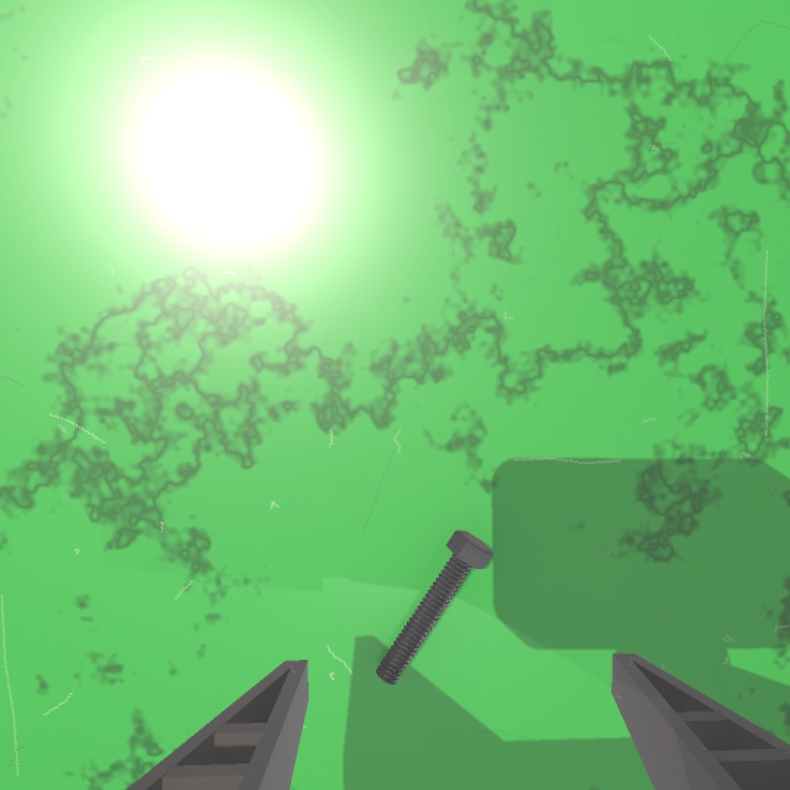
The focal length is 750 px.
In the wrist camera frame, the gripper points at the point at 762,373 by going up.
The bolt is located 0.03 m from the end effector's fingertips.
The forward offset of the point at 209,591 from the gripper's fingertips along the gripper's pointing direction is 0.04 m.
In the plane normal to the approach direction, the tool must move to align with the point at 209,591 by 0.06 m left and 0.00 m up.
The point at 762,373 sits 0.18 m from the camera.
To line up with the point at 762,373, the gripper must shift right.
